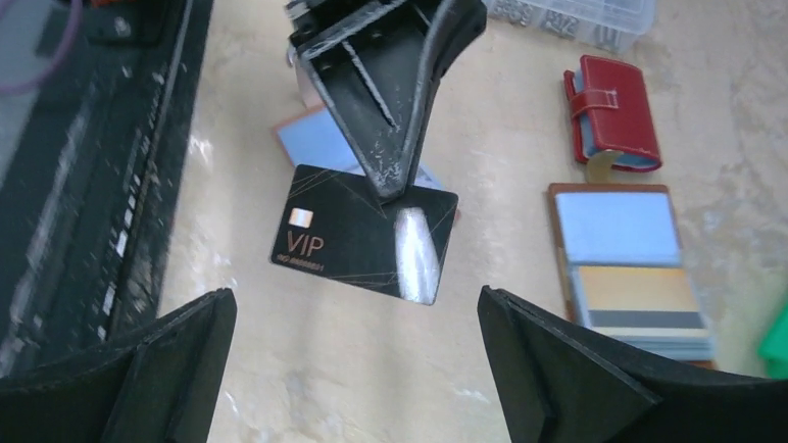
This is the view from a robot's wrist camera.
the card holder near (605,88) sideways distance from gripper (inches; use signs: + is left):
-9
camera-to-card holder near (605,88) distance (inches):
16
